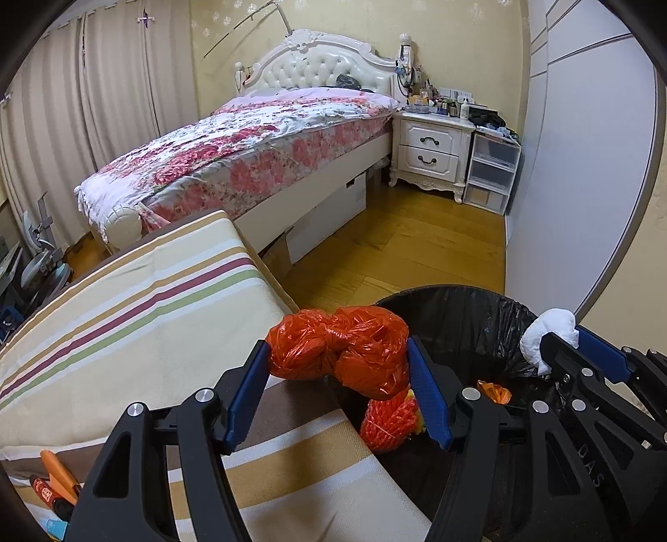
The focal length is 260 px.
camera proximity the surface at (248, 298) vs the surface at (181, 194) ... surface at (248, 298)
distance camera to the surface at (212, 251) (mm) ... 233
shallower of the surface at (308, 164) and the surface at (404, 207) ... surface at (308, 164)
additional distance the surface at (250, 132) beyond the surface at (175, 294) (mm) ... 523
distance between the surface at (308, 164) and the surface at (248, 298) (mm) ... 870
